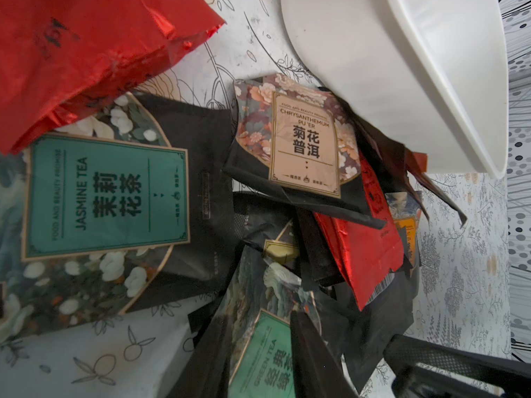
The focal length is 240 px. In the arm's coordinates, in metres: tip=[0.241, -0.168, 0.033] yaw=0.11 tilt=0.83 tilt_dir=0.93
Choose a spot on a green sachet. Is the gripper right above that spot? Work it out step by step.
Green sachet: pixel (262, 356)
Going straight down, the gripper lands at: (240, 313)
Error right in the picture ≈ 0.011 m
Error up in the picture ≈ -0.019 m
Picture right, in the arm's axes = (cos(yaw), sin(yaw)) = (cos(0.11), sin(0.11)) = (0.994, 0.110)
Picture up, in the arm's axes = (-sin(yaw), cos(yaw)) = (-0.110, 0.994)
Move = error right × picture right + error up × picture up = 0.011 × (0.994, 0.110) + (-0.019) × (-0.110, 0.994) = (0.013, -0.018) m
Target = tip + move = (0.241, -0.168) + (0.013, -0.018) = (0.254, -0.186) m
Length of the move = √(0.013² + (-0.018)²) = 0.022 m
Lined up (within 0.02 m)? 0.022 ≥ 0.02, so no
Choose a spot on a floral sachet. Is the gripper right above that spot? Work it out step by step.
Floral sachet: pixel (304, 142)
Going straight down, the gripper lands at: (240, 313)
Error right in the picture ≈ 0.025 m
Error up in the picture ≈ 0.074 m
Picture right, in the arm's axes = (cos(yaw), sin(yaw)) = (cos(0.11), sin(0.11)) = (0.994, 0.110)
Picture up, in the arm's axes = (-sin(yaw), cos(yaw)) = (-0.110, 0.994)
Move = error right × picture right + error up × picture up = 0.025 × (0.994, 0.110) + 0.074 × (-0.110, 0.994) = (0.017, 0.076) m
Target = tip + move = (0.241, -0.168) + (0.017, 0.076) = (0.258, -0.092) m
Length of the move = √(0.017² + 0.076²) = 0.078 m
Lined up (within 0.02 m)? 0.078 ≥ 0.02, so no
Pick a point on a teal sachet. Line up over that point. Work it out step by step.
Teal sachet: pixel (107, 196)
Going straight down, the gripper lands at: (240, 313)
Error right in the picture ≈ -0.052 m
Error up in the picture ≈ 0.047 m
Picture right, in the arm's axes = (cos(yaw), sin(yaw)) = (cos(0.11), sin(0.11)) = (0.994, 0.110)
Picture up, in the arm's axes = (-sin(yaw), cos(yaw)) = (-0.110, 0.994)
Move = error right × picture right + error up × picture up = -0.052 × (0.994, 0.110) + 0.047 × (-0.110, 0.994) = (-0.057, 0.041) m
Target = tip + move = (0.241, -0.168) + (-0.057, 0.041) = (0.184, -0.127) m
Length of the move = √((-0.057)² + 0.041²) = 0.070 m
Lined up before moving (within 0.02 m)? 0.070 ≥ 0.02, so no
